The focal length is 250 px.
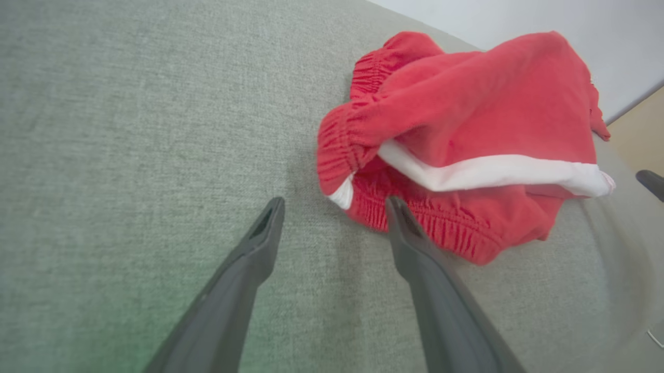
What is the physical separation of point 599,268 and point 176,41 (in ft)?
1.162

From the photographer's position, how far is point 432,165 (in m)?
0.125

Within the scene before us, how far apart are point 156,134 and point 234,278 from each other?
0.262ft

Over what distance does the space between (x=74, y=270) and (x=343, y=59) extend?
0.196 metres

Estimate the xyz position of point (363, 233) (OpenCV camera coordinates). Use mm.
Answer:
(16, 18, 123)

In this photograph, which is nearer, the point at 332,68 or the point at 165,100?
the point at 165,100

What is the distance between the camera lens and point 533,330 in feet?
0.467

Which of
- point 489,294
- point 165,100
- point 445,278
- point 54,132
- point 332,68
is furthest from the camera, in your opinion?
point 332,68

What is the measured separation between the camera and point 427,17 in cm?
56.0

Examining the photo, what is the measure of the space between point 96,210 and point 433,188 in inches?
5.57

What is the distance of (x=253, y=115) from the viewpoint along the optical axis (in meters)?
0.132

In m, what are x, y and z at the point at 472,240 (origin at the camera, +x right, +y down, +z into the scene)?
(0.073, 0.023, 0.128)

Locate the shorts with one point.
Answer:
(467, 124)

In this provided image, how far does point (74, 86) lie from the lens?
0.339 ft

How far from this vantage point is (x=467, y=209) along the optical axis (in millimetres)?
132

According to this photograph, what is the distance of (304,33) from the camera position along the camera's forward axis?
0.191 metres

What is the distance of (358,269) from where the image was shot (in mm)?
114

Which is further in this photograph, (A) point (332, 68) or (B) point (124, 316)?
(A) point (332, 68)
